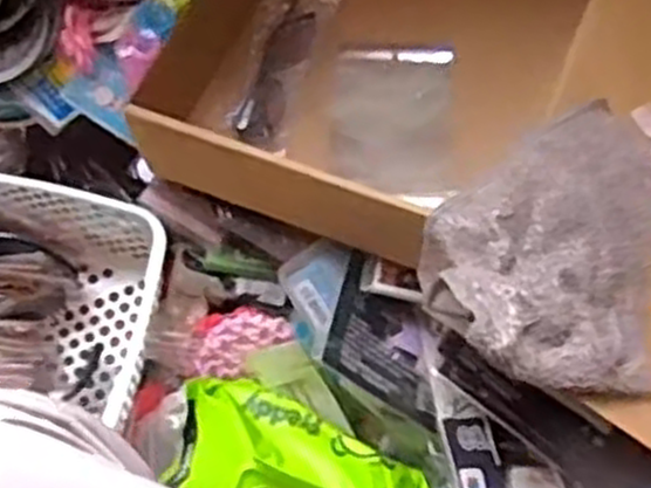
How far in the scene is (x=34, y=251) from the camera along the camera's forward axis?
0.78 m

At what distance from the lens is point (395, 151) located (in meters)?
0.72

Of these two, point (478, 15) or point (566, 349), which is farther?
point (478, 15)

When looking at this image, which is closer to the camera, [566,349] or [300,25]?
[566,349]

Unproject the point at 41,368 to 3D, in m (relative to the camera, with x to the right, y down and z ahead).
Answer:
(-0.235, 0.103, 0.774)

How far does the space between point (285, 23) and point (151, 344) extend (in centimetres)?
28.0

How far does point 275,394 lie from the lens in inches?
28.08

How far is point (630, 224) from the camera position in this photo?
61.3 cm

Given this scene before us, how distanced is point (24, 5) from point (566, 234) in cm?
42.0

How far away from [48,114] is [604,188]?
0.41m

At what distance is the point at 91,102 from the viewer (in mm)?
732

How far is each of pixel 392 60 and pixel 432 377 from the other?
25.5cm

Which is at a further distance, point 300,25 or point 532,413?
point 300,25

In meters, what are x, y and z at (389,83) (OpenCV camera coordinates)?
(0.051, -0.127, 0.748)

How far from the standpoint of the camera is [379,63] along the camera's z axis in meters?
0.75

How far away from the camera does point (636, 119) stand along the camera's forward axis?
2.141 feet

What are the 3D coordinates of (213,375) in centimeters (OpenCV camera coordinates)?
(-8.8, 10.3, 73.2)

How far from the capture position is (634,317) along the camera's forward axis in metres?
0.60

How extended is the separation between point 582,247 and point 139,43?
34.0cm

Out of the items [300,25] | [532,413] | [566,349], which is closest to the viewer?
[566,349]

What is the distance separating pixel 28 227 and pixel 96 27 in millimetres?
174

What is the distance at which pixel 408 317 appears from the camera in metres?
0.69

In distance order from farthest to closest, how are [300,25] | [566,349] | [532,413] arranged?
[300,25], [532,413], [566,349]
